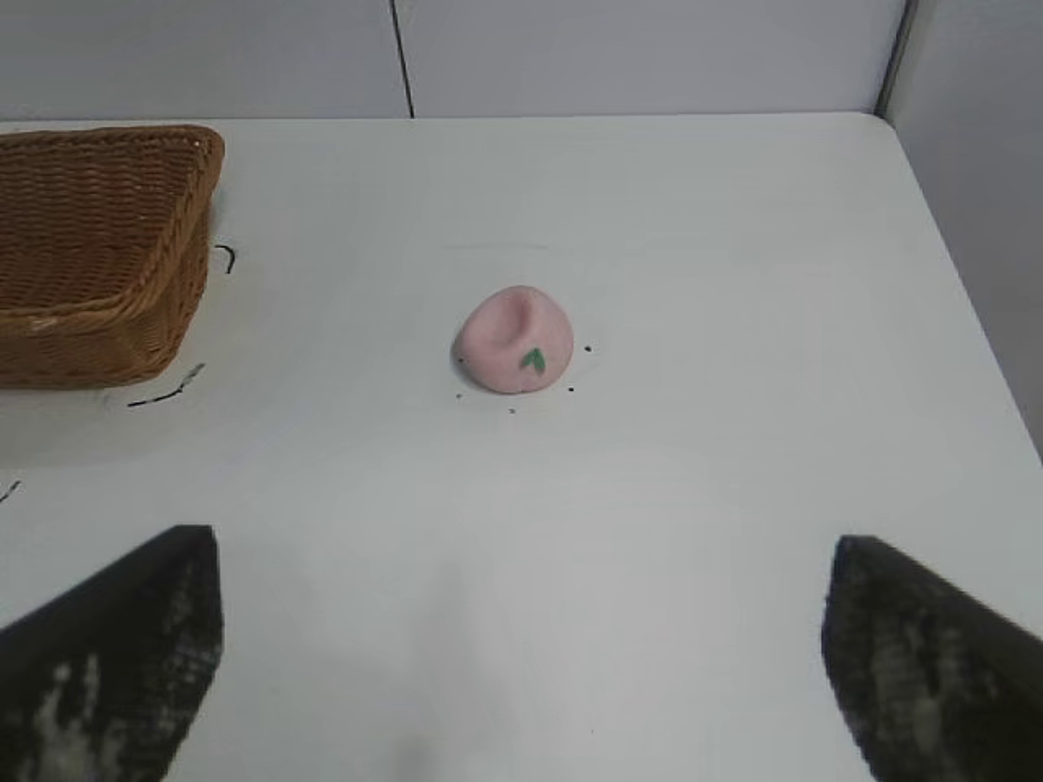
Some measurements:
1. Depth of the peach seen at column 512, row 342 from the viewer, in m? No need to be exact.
0.47
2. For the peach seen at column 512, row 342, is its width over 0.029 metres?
yes
